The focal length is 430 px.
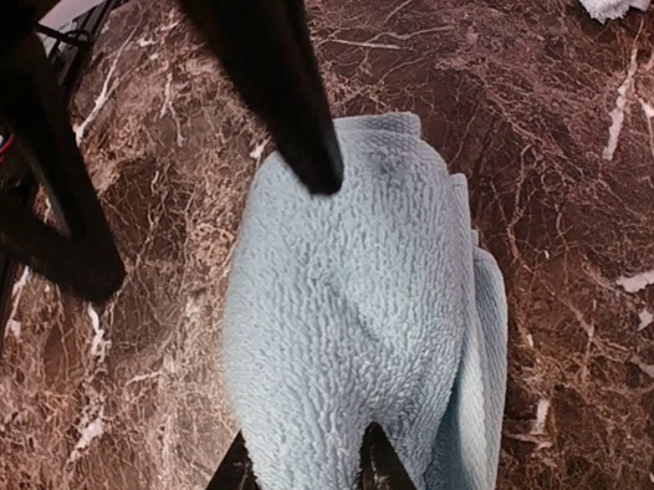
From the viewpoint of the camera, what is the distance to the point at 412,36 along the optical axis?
21.2 centimetres

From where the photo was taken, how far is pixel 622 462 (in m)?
0.099

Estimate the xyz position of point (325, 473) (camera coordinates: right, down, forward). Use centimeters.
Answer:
(0.0, 4.1, 6.9)

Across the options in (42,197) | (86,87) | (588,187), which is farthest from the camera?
(86,87)

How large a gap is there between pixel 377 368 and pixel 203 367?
94 millimetres

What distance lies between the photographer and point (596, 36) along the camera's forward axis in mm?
177

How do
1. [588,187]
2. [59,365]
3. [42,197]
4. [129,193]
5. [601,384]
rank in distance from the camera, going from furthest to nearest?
[42,197] → [129,193] → [59,365] → [588,187] → [601,384]

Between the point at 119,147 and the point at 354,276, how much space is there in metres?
0.213

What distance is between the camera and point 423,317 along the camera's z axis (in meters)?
0.091

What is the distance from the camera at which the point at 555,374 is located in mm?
119

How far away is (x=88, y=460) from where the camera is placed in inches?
5.79

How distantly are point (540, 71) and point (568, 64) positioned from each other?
0.68 inches

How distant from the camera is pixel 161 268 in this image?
18.4 centimetres

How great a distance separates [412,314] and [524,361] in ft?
0.199

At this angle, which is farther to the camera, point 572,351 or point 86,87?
point 86,87

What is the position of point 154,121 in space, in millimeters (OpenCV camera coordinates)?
(-107, -77, 242)

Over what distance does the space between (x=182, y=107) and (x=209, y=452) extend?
0.636 feet

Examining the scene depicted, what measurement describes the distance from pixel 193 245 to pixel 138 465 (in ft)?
0.323

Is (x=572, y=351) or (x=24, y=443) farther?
(x=24, y=443)

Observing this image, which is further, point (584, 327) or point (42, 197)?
point (42, 197)

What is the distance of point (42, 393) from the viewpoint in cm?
17.0

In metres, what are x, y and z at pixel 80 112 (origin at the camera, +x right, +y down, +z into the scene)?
(-0.193, -0.103, 0.284)

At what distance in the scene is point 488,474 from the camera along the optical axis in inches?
3.72
